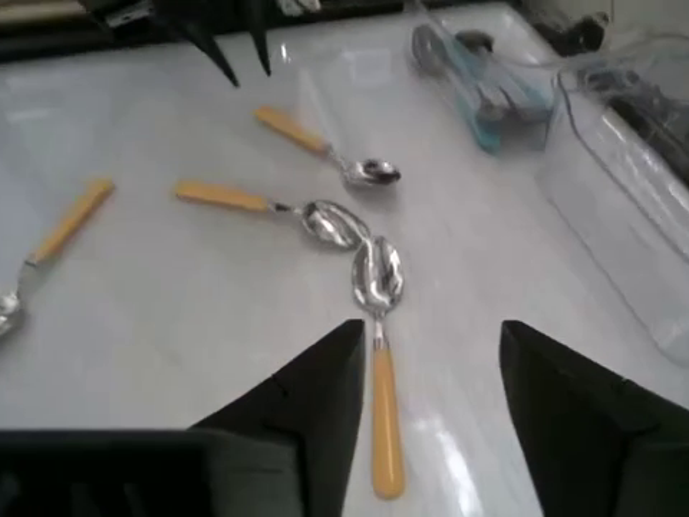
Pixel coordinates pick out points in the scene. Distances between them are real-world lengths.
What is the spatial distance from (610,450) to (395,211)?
1.244ft

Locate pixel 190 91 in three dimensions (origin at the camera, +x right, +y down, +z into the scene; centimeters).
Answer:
(-17.3, -18.9, 54.5)

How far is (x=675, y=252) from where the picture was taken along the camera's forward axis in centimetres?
39.2

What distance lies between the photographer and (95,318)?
0.374 m

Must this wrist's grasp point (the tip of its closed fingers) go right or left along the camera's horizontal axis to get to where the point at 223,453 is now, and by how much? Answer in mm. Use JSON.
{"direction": "left", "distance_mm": 31}

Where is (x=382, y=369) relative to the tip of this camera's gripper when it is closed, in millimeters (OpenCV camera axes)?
(6, 60, 224)

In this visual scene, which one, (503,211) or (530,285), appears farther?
(503,211)

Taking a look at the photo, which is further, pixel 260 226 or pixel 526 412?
pixel 260 226

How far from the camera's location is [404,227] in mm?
422

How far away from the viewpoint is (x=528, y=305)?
368mm

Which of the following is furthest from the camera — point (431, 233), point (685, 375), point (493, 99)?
point (493, 99)

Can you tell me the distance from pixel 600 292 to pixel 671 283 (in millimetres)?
65

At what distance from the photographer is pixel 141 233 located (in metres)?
0.422

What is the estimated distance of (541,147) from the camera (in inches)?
18.96

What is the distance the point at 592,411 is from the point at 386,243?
0.324m

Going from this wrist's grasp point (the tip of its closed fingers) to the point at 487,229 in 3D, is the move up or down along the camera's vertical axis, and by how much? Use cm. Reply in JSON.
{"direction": "up", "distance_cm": 4.6}

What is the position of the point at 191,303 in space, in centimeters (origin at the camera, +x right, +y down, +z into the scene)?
(-11.9, 3.6, 37.9)

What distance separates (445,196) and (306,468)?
40.7 centimetres

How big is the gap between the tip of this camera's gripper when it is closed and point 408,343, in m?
0.251

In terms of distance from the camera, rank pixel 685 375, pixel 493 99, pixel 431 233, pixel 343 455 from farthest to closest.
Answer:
1. pixel 493 99
2. pixel 431 233
3. pixel 685 375
4. pixel 343 455

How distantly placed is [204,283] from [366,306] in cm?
13.3

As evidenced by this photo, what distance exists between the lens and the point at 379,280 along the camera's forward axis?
37.3 centimetres

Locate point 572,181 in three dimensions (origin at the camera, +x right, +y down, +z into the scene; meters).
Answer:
(0.230, -0.078, 0.449)

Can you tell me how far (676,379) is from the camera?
323 mm

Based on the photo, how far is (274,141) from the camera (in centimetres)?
49.2

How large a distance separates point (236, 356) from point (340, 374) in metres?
0.289

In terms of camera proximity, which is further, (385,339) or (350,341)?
(385,339)
